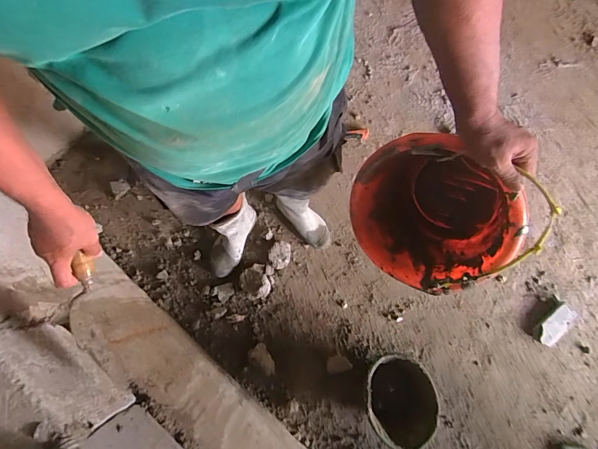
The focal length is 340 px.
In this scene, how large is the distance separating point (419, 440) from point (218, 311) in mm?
739

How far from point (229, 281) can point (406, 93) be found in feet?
3.538

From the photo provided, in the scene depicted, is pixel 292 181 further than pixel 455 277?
Yes

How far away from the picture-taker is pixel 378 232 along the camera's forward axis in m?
0.710

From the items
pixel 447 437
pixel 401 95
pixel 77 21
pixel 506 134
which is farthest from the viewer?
pixel 401 95

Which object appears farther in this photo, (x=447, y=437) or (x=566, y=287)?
(x=566, y=287)

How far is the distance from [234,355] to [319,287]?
0.378 meters

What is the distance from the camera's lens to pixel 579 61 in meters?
1.508

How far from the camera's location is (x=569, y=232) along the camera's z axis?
1315mm

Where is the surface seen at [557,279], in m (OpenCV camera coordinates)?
(0.943, 0.200, 1.224)

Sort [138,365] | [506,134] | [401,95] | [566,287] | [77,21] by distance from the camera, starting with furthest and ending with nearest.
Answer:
[401,95], [566,287], [138,365], [506,134], [77,21]

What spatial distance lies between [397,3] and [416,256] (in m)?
1.343

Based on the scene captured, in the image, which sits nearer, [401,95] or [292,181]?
[292,181]

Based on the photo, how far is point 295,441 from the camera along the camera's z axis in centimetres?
107.5

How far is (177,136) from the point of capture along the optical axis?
0.280 m

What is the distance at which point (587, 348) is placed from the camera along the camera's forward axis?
117.5 cm

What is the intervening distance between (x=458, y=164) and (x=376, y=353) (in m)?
0.713

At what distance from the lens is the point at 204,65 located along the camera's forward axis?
23.3 centimetres

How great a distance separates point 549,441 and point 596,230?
31.14 inches

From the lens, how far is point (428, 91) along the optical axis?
1.444m

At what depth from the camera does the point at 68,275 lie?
1.641ft

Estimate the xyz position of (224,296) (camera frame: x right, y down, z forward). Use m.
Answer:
(-0.264, 0.257, 1.196)

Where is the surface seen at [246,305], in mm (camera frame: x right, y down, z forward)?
(-187, 291, 1200)
